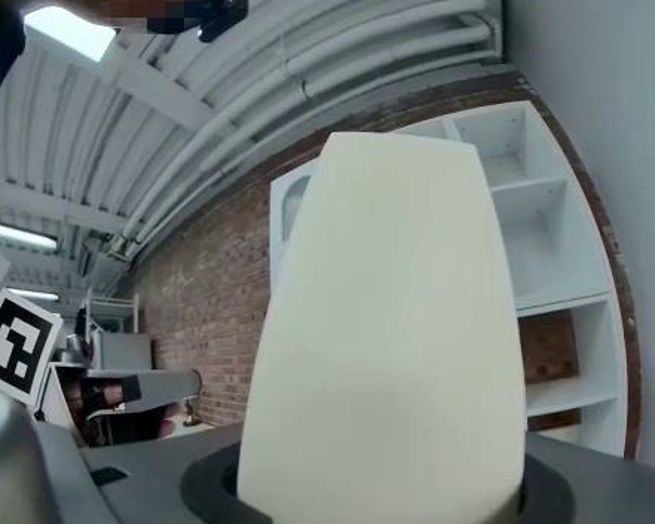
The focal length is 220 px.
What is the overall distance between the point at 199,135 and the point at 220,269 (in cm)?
89.7

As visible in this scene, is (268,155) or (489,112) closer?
(489,112)

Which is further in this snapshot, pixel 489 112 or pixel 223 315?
pixel 223 315

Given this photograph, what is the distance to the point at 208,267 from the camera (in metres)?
1.691

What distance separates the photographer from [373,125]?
1239 mm

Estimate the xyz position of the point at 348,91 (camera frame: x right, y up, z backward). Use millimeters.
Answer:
(80, 1007, -1193)

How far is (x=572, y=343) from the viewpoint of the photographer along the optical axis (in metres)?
0.444

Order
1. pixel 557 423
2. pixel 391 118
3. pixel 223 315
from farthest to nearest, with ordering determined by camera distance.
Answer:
pixel 223 315 > pixel 391 118 > pixel 557 423

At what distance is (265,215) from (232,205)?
44.5 cm

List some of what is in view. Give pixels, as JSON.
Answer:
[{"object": "board", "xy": [388, 349]}]

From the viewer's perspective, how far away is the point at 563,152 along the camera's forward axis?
66.1 cm

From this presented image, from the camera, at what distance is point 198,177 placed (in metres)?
1.676

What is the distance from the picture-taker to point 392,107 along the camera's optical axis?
47.68 inches

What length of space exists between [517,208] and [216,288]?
1.759m

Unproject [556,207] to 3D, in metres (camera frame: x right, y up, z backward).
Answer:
(0.692, 0.207, -0.480)

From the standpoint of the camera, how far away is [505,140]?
661 mm

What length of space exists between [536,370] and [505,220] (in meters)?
0.547

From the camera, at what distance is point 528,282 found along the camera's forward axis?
0.565 meters
